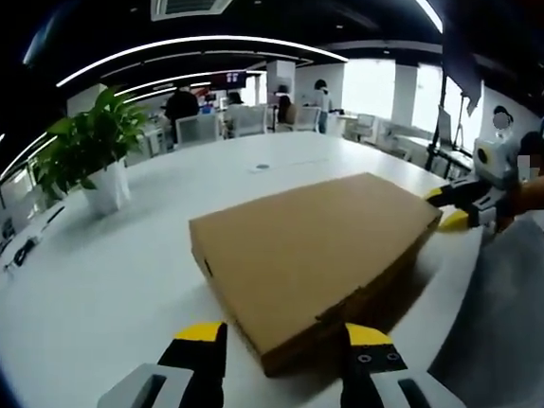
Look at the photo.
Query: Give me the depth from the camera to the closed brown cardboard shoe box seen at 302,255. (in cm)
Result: 13.9
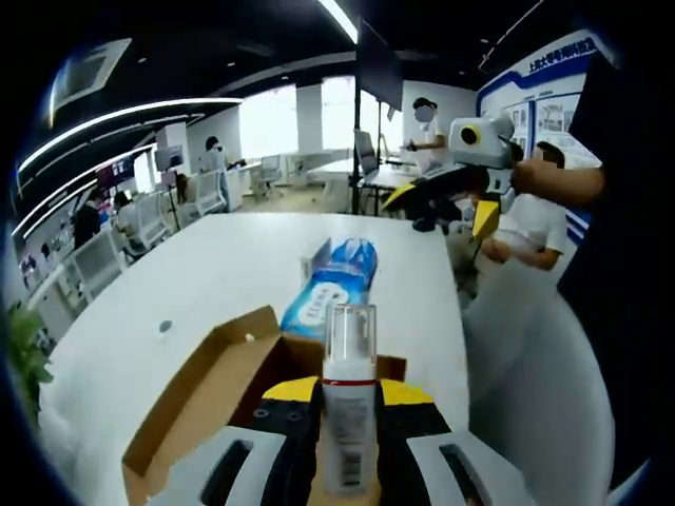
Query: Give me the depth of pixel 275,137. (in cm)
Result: 398.3
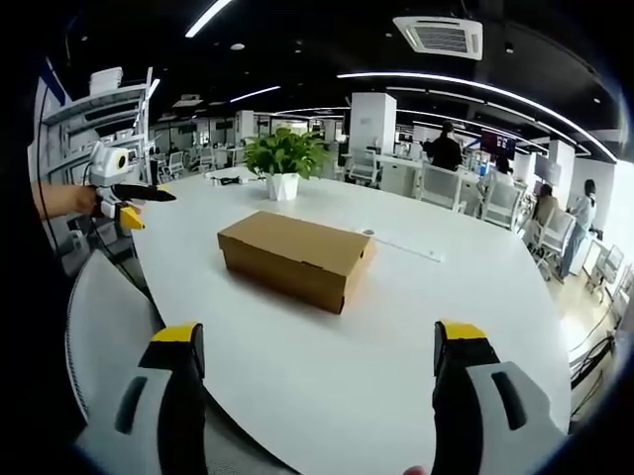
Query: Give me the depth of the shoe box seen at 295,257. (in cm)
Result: 35.2
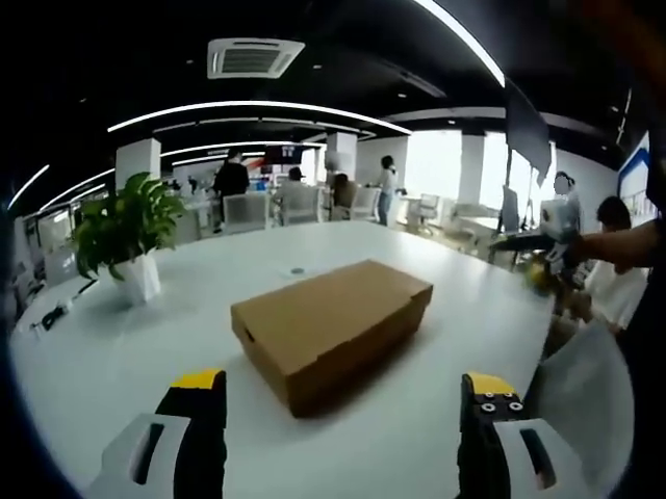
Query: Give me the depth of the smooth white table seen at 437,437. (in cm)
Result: 19.5
